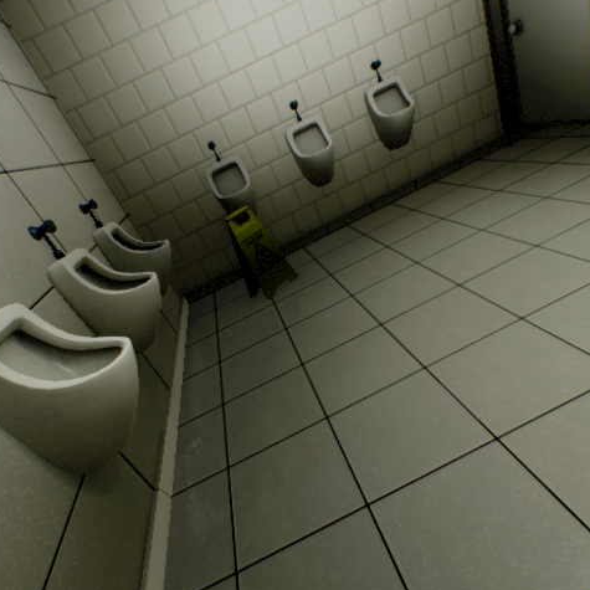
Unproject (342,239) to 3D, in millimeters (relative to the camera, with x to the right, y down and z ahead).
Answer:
(450, -512, 3805)

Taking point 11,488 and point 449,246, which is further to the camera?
point 449,246

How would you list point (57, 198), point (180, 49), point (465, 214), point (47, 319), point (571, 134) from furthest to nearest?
point (571, 134) > point (180, 49) > point (465, 214) > point (57, 198) > point (47, 319)

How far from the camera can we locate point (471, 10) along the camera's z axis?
3.72 metres

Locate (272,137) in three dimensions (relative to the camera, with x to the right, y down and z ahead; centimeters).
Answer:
(-20, -140, 371)

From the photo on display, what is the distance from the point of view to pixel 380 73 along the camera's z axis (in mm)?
3730

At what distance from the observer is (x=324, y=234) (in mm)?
4077

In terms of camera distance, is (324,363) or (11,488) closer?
(11,488)

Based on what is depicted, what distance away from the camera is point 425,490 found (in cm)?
126

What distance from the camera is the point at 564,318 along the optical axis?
5.54 feet

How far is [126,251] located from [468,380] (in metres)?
2.10

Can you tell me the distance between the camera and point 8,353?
1244 millimetres

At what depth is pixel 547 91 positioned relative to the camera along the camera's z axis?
3422 millimetres

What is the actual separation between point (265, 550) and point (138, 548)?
461 mm

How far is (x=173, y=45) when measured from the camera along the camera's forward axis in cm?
335

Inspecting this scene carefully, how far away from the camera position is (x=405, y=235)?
3238 mm

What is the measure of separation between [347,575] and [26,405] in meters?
1.04

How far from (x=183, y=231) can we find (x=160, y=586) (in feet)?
9.88

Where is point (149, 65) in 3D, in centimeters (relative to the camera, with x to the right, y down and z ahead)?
(-115, -181, 336)

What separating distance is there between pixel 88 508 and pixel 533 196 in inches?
125

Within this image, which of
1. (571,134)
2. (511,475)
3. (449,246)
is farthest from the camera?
(571,134)

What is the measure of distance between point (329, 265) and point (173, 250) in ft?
5.04

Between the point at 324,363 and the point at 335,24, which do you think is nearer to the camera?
the point at 324,363
